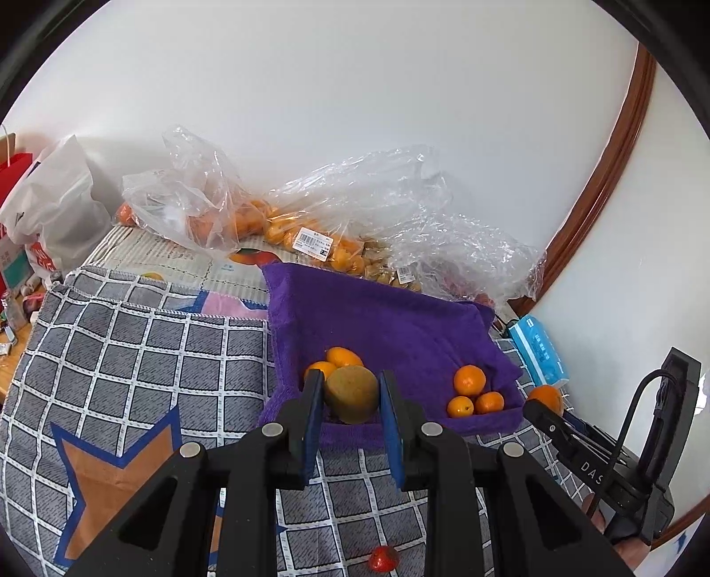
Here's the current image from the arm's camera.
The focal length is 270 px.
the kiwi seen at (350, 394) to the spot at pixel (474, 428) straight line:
24.1cm
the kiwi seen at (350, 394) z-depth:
10.4cm
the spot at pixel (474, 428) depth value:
26.9cm
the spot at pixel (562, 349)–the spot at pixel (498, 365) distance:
40.1cm
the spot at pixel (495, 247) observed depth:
34.7cm
